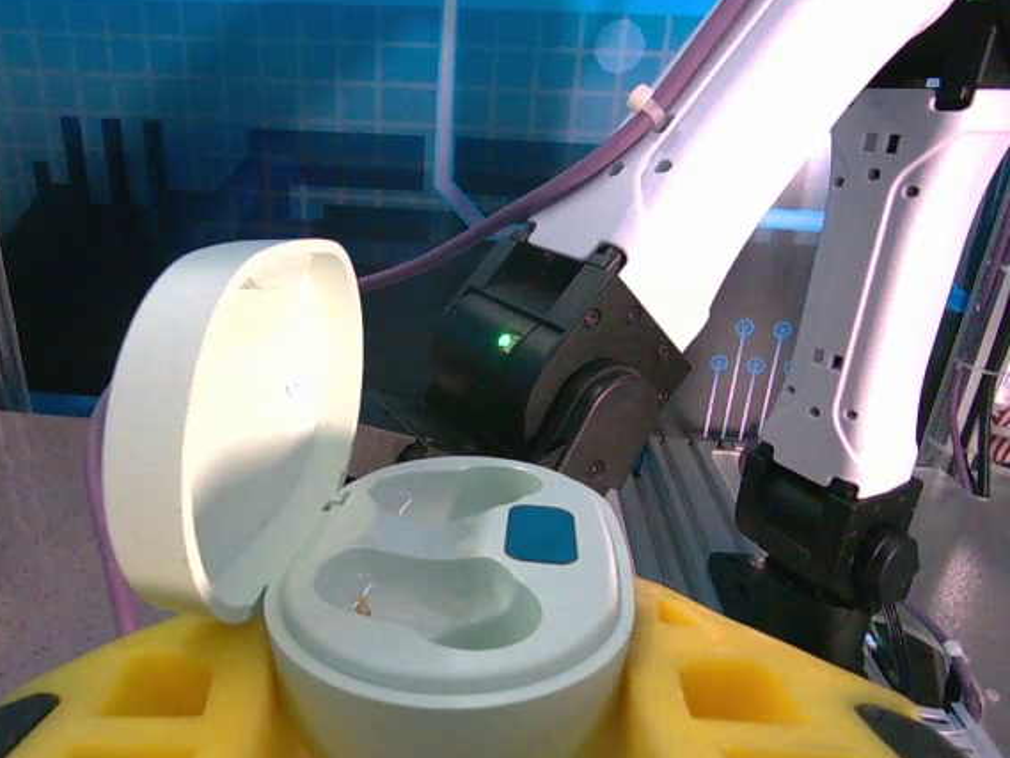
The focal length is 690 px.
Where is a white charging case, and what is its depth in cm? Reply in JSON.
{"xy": [448, 600], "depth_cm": 7.4}
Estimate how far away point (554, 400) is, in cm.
21.9
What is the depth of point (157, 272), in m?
0.735
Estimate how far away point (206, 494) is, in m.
0.074
